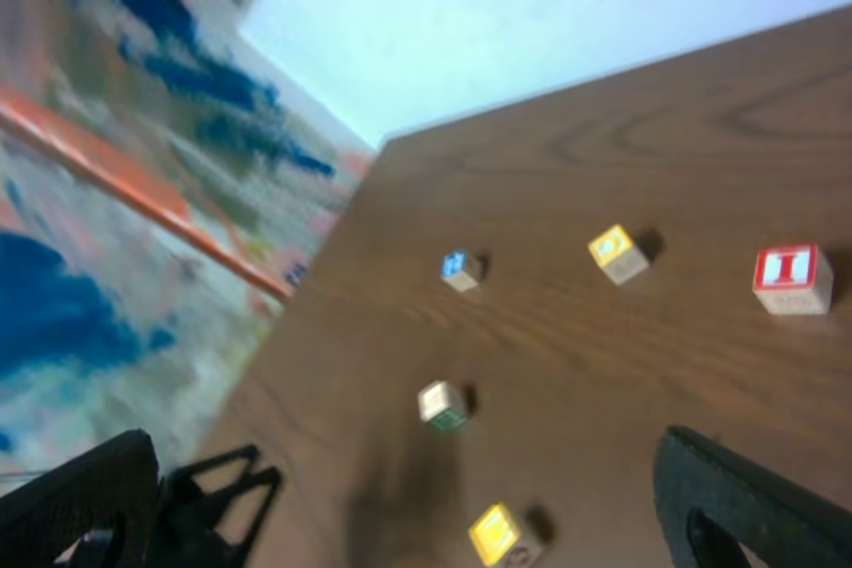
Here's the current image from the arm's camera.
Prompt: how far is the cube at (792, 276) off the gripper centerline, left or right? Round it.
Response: Right: 23 centimeters.

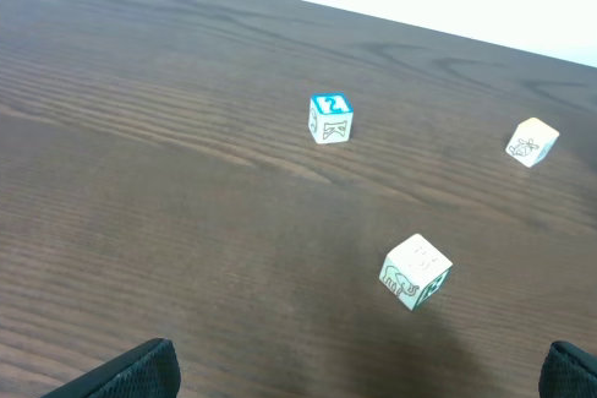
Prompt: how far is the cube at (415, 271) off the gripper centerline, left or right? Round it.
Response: Right: 4 centimeters.

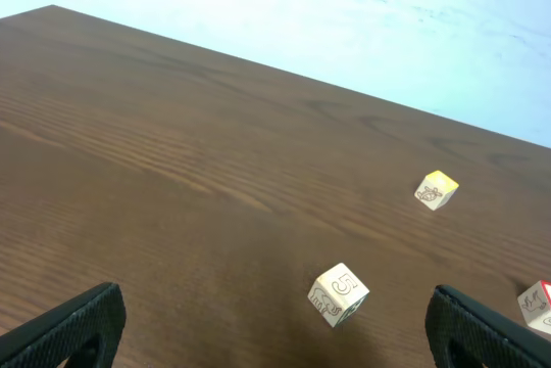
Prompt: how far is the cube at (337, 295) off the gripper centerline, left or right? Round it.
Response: Right: 5 centimeters.

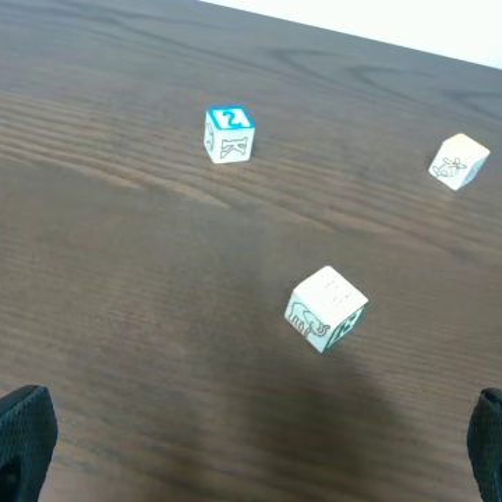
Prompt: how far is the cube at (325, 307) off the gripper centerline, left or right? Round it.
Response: Right: 4 centimeters.

